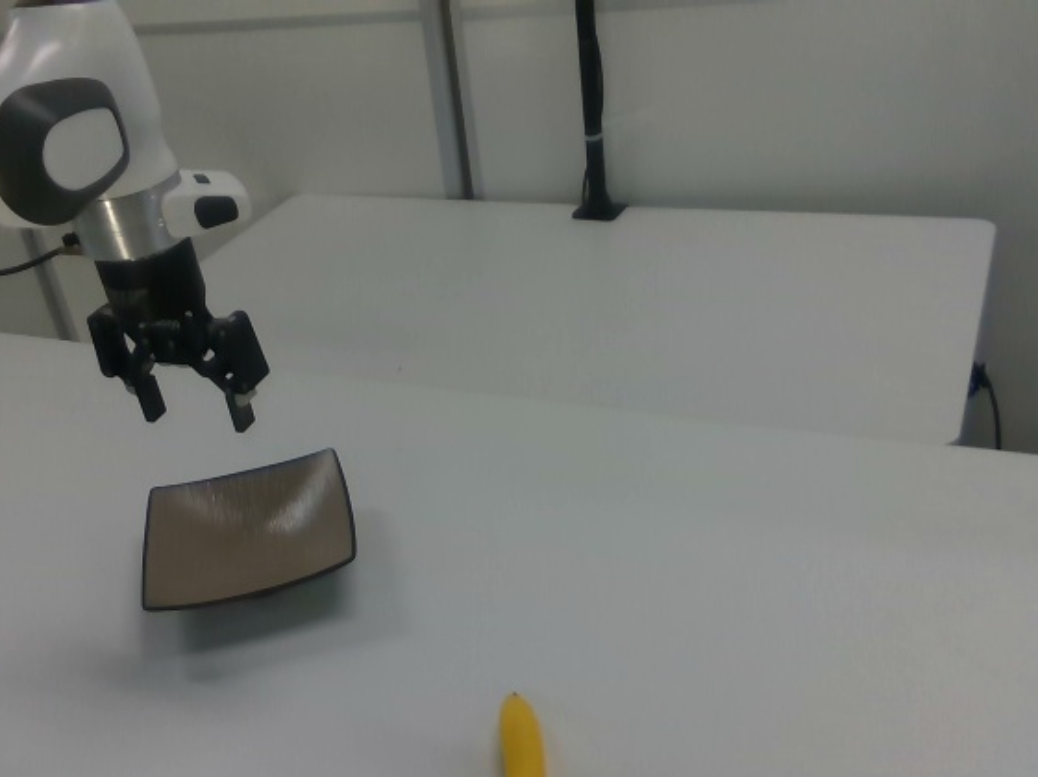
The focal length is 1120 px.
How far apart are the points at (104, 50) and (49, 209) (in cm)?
12.2
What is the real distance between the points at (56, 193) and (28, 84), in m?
0.070
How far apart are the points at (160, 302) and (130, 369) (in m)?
0.102
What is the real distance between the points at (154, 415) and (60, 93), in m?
0.319
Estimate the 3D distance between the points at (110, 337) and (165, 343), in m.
0.069
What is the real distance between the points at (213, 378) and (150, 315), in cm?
7.4
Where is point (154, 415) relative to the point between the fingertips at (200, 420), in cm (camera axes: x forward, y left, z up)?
1.2, 4.3, 0.5
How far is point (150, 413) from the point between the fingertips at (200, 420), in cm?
4.6
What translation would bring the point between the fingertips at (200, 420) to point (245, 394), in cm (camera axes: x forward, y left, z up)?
-3.6, -4.5, 2.1
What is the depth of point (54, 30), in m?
0.739
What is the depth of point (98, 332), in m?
0.928
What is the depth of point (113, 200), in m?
0.806
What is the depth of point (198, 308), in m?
0.884
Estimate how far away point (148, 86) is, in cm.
80.2
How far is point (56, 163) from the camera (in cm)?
71.7
